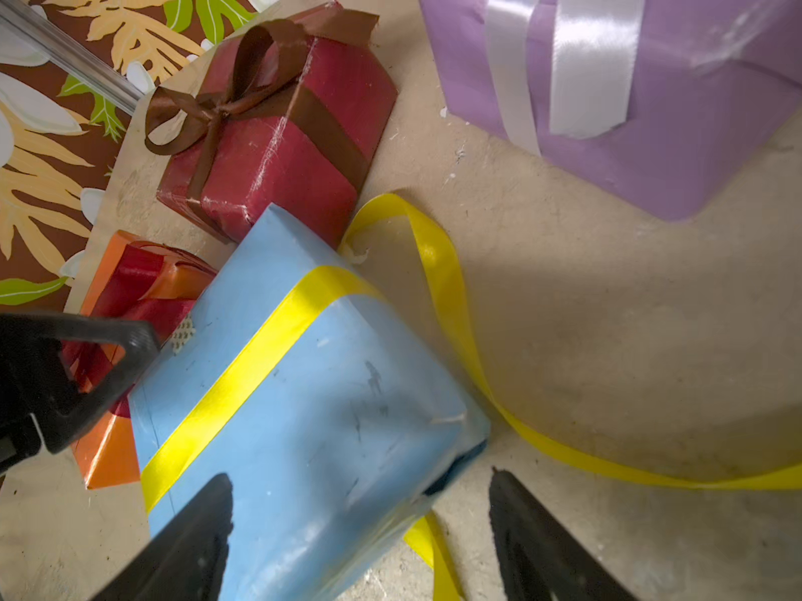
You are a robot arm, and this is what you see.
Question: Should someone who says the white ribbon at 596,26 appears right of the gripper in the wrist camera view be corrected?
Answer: no

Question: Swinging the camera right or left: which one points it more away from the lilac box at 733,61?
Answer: left

